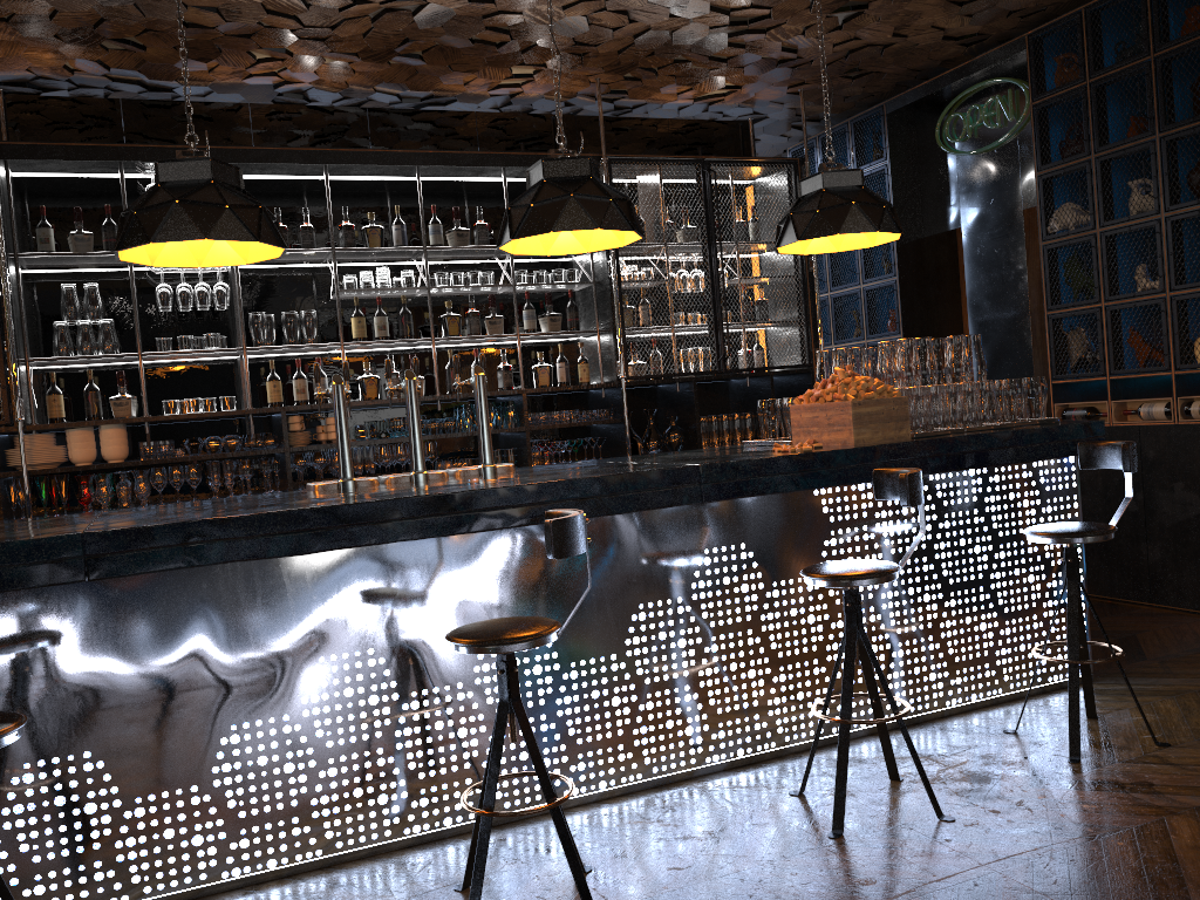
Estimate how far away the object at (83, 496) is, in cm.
571.1
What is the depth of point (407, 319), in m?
6.57
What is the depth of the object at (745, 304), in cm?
759.0
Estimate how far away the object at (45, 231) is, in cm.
584.8
